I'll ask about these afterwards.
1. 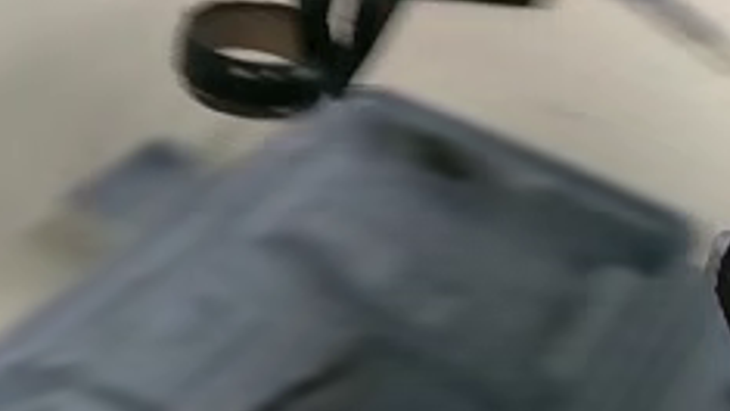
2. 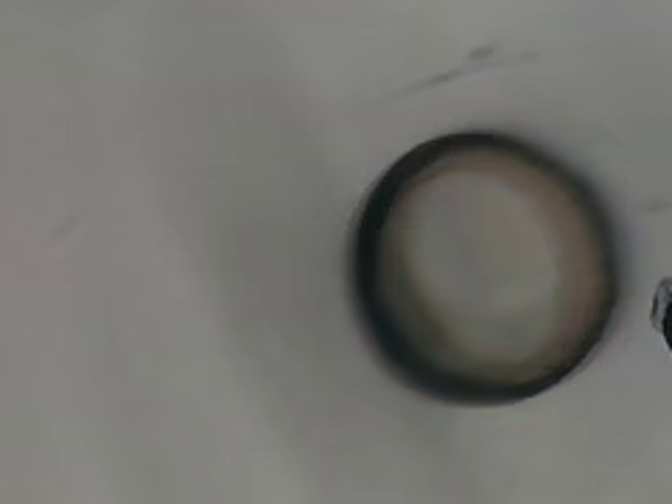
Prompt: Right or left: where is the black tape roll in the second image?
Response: right

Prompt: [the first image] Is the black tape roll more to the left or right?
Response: left

